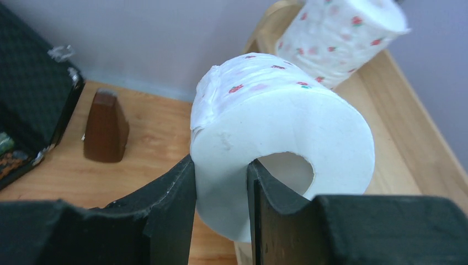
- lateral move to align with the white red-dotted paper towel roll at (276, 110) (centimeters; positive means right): 3
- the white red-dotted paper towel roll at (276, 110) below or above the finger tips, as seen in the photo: above
